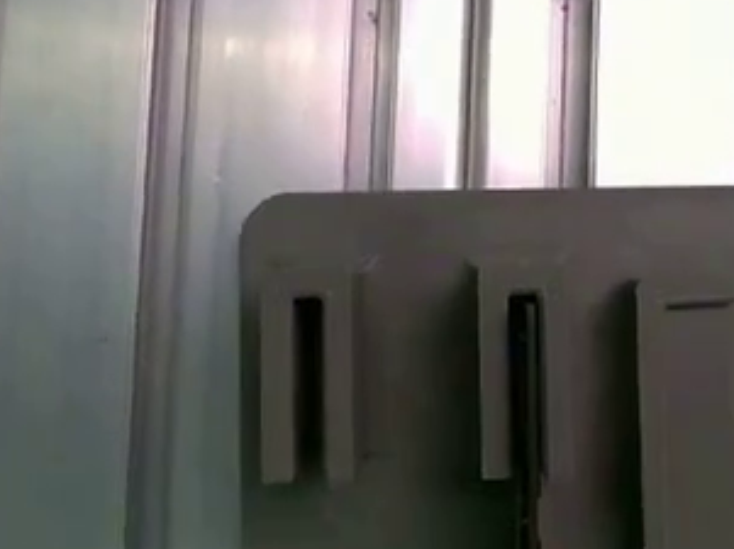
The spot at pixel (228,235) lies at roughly 0.191 metres from the camera.
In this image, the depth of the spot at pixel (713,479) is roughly 0.171 metres.
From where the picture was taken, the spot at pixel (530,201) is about 0.181 metres away.
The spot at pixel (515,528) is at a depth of 0.176 metres.
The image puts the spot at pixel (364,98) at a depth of 0.191 metres.
